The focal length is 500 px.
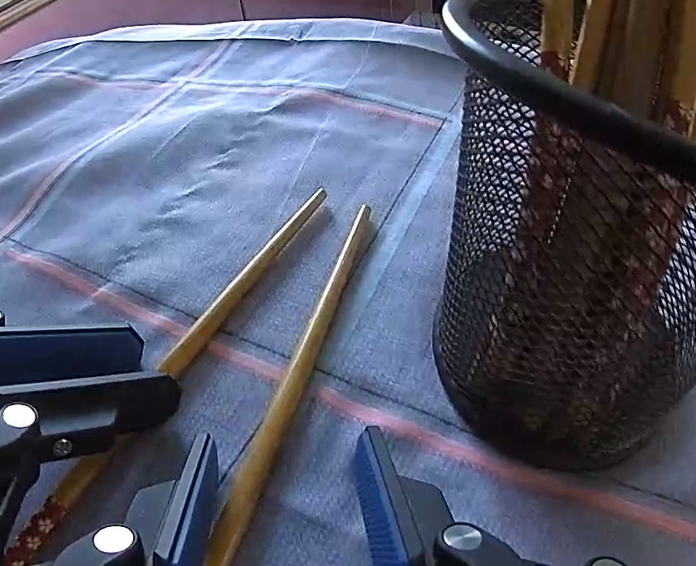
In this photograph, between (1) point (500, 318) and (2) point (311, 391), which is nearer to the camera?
(1) point (500, 318)

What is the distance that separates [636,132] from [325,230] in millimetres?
139

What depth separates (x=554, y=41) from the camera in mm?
101

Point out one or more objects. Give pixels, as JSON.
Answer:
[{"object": "black mesh holder", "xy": [605, 291]}]

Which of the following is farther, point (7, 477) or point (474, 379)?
point (474, 379)

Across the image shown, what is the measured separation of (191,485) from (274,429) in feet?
0.13

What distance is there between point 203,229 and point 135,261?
30 mm

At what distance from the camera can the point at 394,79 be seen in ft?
0.85

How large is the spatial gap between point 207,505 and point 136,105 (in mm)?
256

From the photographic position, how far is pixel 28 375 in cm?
11.7

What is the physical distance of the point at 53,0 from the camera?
57.3cm

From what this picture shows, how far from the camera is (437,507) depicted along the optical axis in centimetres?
9.1

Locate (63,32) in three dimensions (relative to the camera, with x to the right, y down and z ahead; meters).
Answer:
(-0.424, -0.405, 0.615)

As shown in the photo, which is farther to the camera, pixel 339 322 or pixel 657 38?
pixel 339 322

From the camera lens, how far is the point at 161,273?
0.17 meters

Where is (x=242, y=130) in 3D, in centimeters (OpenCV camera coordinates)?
(-5.0, -7.6, 23.3)

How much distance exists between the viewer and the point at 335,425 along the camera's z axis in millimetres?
133

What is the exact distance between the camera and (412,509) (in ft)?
0.29
